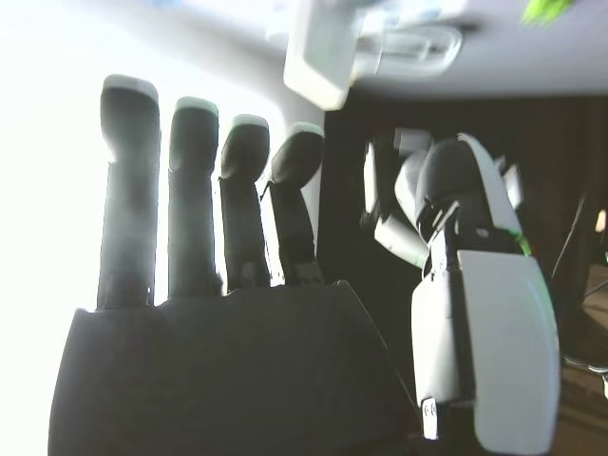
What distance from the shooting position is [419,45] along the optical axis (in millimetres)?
376

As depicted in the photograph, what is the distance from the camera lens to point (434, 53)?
0.388m

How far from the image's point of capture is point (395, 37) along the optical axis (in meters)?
0.373

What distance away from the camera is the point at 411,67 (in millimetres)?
404
